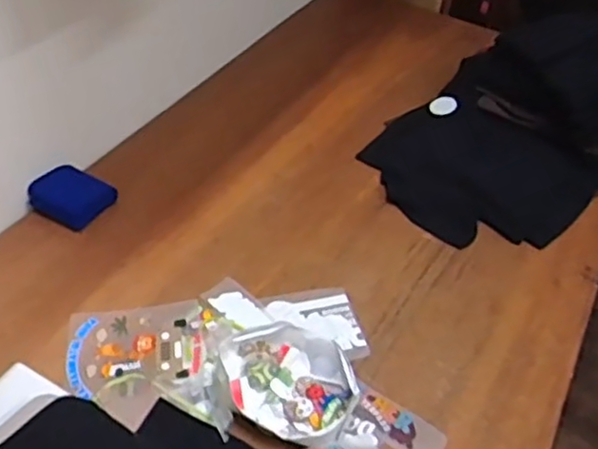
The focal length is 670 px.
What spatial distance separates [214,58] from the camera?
1555 millimetres

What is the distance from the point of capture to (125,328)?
3.350 feet

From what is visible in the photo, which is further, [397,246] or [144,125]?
[144,125]

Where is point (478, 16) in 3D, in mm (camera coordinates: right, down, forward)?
(509, -589, 1896)

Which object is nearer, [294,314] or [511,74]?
[294,314]

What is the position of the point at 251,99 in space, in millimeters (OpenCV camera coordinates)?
(-110, -288, 1536)

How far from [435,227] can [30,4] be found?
2.640ft

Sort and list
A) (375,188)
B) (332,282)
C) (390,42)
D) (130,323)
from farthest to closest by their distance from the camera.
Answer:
(390,42) → (375,188) → (332,282) → (130,323)

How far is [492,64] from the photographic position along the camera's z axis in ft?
4.532

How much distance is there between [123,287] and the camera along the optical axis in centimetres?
107.7

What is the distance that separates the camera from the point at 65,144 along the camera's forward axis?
117.3 centimetres

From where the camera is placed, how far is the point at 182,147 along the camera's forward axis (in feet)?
4.458

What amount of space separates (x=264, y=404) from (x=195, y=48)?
2.781 ft

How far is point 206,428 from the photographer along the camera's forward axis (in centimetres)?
91.7

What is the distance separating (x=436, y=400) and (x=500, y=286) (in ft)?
0.892

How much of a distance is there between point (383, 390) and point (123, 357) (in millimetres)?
384

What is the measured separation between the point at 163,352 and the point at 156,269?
6.92 inches

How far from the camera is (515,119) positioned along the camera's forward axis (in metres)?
1.385

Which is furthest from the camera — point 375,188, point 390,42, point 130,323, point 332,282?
point 390,42

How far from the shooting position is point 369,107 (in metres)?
1.525

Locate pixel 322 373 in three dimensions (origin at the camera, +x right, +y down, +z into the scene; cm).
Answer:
(3.4, 21.4, 98.9)

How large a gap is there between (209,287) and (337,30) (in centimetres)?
94.7
